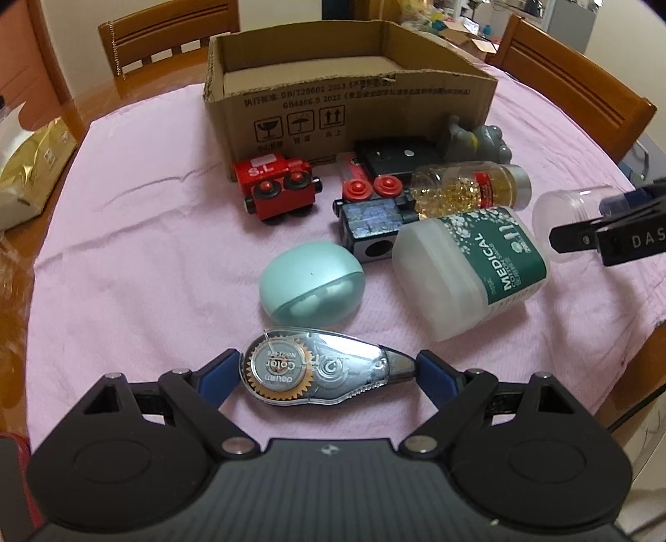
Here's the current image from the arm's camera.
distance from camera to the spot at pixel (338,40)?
Depth: 34.2 centimetres.
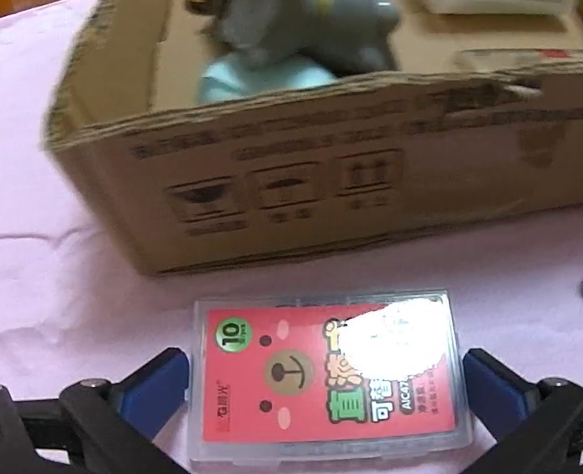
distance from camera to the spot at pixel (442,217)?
Depth: 16.5 centimetres.
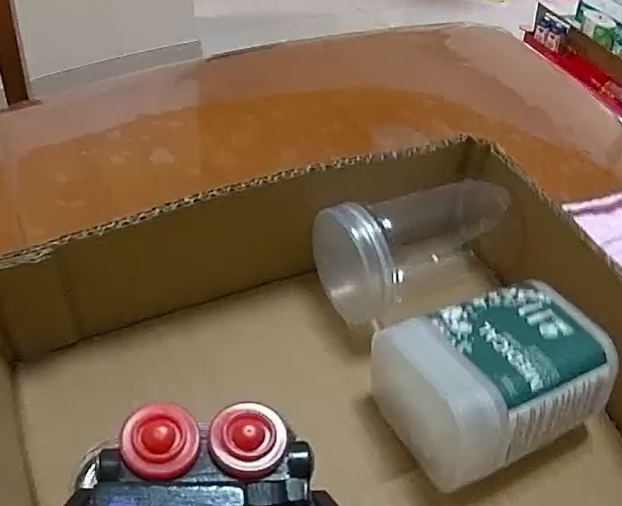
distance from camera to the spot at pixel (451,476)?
Depth: 21.5 centimetres.
